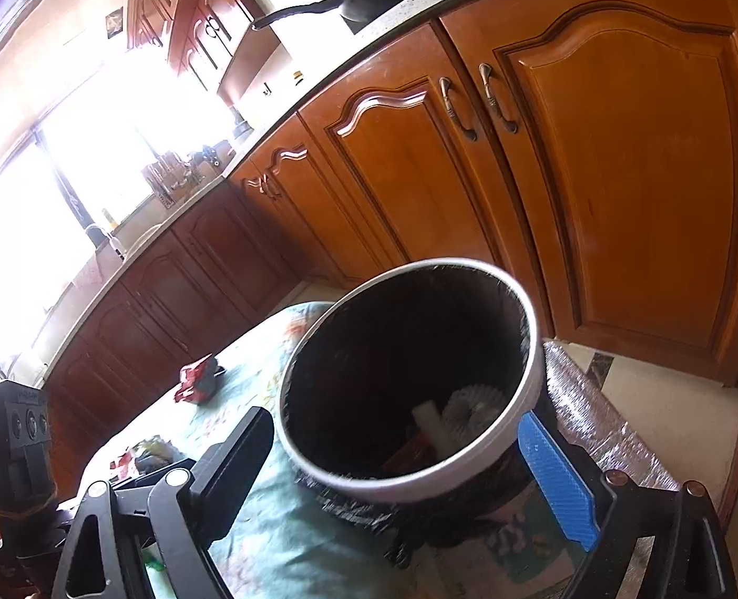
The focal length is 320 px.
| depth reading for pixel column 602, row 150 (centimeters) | 32.1 |
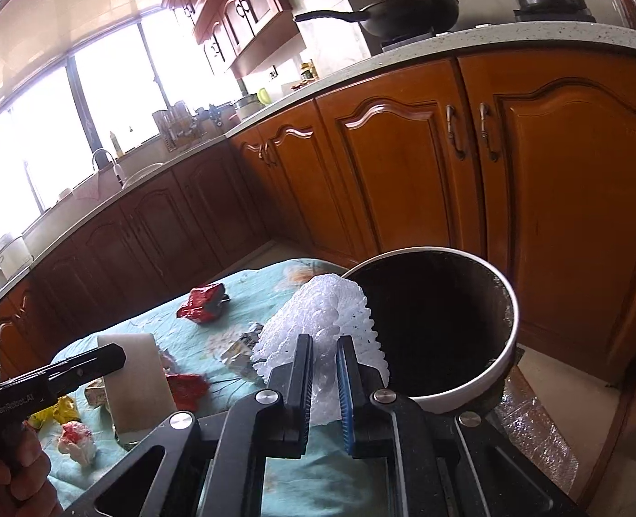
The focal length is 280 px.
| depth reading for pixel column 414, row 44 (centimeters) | 39.8 |
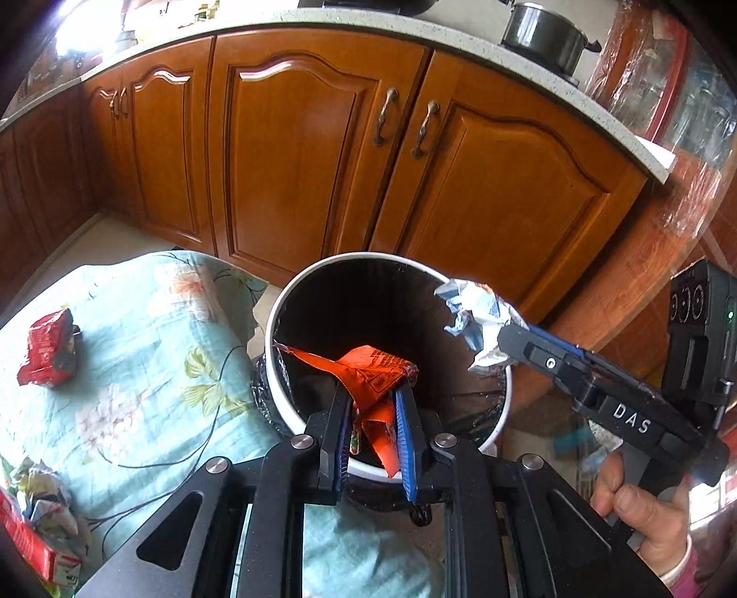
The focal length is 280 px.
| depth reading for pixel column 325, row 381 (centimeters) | 22.5 |
